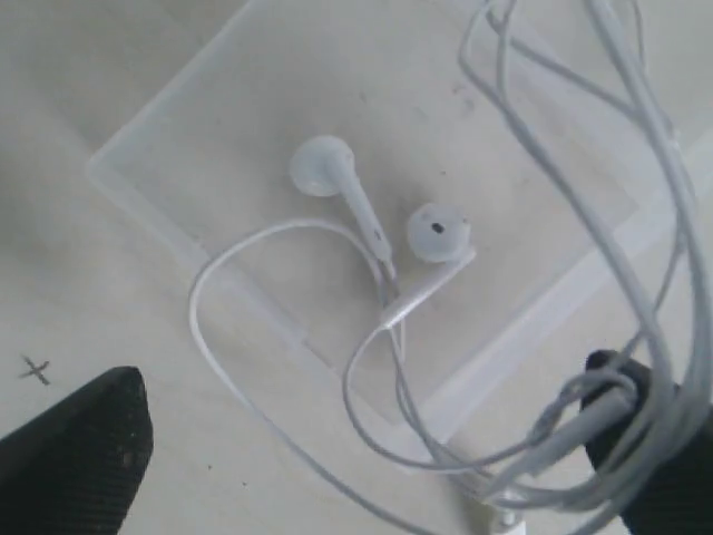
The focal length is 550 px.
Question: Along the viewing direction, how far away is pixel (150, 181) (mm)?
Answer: It's about 149mm away.

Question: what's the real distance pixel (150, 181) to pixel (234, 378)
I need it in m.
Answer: ~0.059m

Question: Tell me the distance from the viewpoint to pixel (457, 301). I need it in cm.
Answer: Close to 14.9cm.

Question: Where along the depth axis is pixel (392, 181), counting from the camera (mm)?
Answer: I'd say 147mm.

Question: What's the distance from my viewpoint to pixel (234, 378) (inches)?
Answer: Estimated at 6.1in.

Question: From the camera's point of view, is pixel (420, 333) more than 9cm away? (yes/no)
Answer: yes

